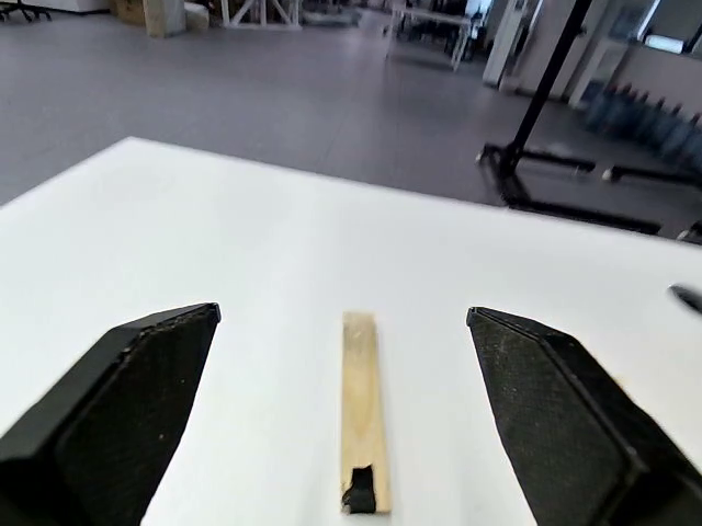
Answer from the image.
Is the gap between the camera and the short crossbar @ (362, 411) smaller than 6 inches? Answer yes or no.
no
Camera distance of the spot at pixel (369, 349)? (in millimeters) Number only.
238
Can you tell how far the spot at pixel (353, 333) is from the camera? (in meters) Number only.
0.253
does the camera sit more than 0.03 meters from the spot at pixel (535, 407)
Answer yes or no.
yes
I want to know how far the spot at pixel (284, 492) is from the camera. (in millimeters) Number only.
176
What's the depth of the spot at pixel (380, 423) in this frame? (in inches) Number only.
7.9
